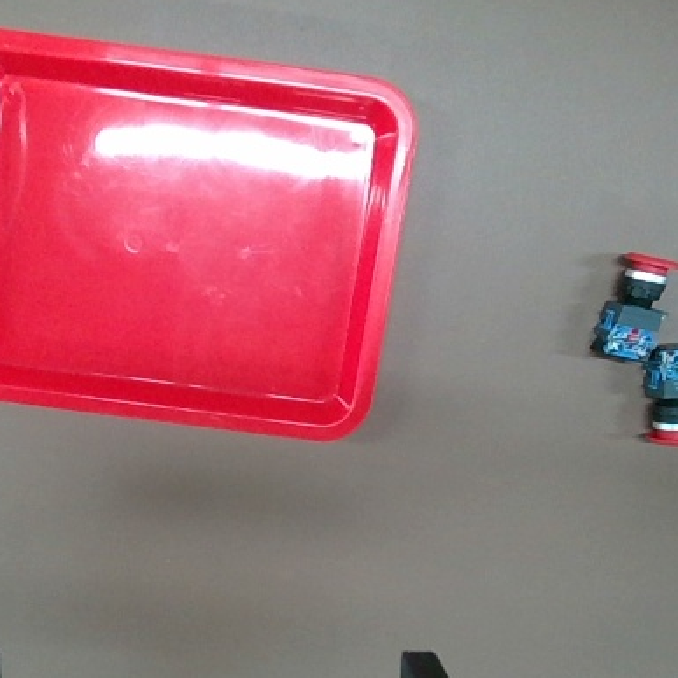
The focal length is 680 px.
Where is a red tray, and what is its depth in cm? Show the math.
Pixel: (172, 225)
Edge pixels: (141, 416), (188, 55)
Size in the image = √((188 - 141)² + (416 - 55)²) = 364 px
Actual size ≈ 26.0 cm
Distance = focal length · actual size / size in the image = 680 · 26.0 / 364 = 48.6 cm
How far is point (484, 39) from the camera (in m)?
0.487
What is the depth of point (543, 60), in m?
0.489
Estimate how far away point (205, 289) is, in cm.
53.1
